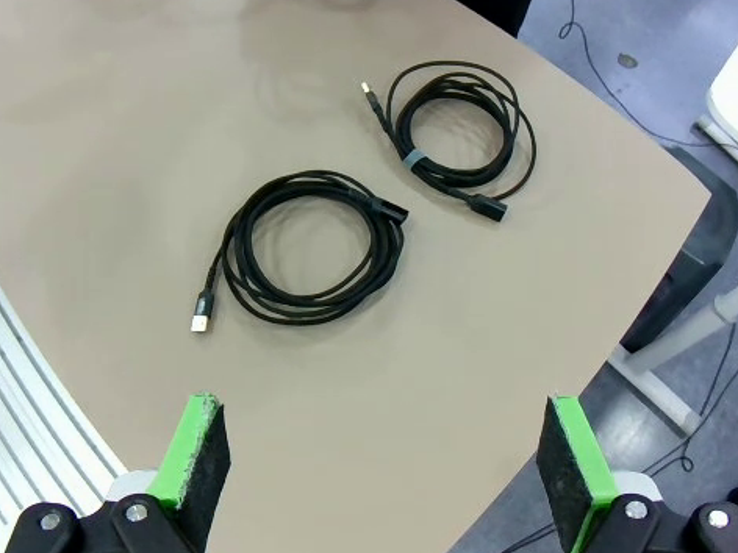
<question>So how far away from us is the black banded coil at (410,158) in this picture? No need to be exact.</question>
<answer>Around 51 cm.</answer>
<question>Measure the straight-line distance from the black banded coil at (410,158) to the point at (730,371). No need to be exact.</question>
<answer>Around 136 cm.</answer>
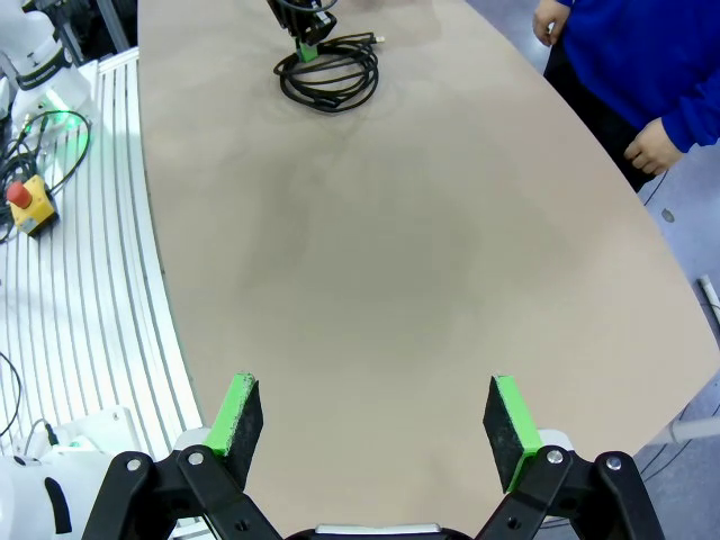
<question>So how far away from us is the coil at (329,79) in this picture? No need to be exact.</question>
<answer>Around 52 cm.</answer>
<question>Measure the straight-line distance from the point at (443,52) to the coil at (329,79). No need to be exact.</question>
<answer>Around 19 cm.</answer>
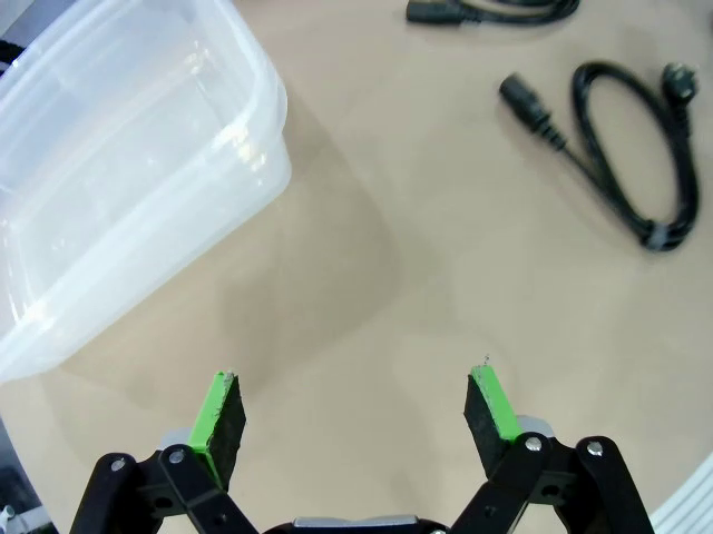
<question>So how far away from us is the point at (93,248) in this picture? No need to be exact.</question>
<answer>Around 17 cm.</answer>
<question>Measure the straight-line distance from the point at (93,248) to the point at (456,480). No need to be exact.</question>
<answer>Around 26 cm.</answer>
